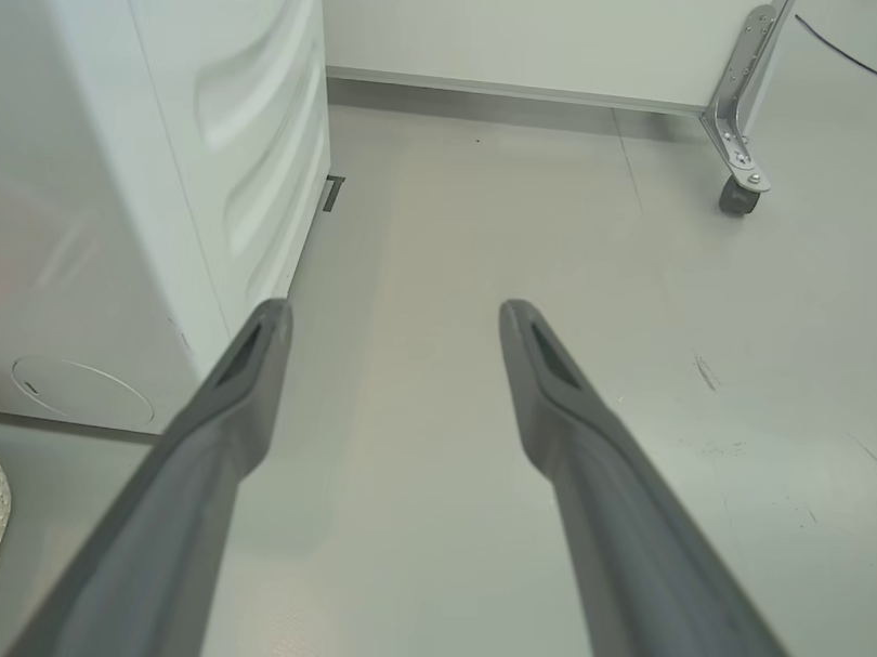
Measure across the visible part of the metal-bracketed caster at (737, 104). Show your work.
Physical size: about 25.5 cm
Endpoints: (733, 213), (740, 31)
Apparent size = sqrt((740 - 733)^2 + (213 - 31)^2) = 182 px
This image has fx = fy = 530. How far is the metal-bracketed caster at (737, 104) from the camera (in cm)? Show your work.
Depth = focal length * physical size / apparent size = 530 * 25.5 / 182 = 74.3 cm
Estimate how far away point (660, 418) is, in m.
0.52
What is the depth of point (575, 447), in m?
0.08
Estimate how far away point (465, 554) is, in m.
0.43
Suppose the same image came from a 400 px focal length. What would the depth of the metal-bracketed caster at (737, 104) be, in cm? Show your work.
Depth = focal length * physical size / apparent size = 400 * 25.5 / 182 = 56.0 cm
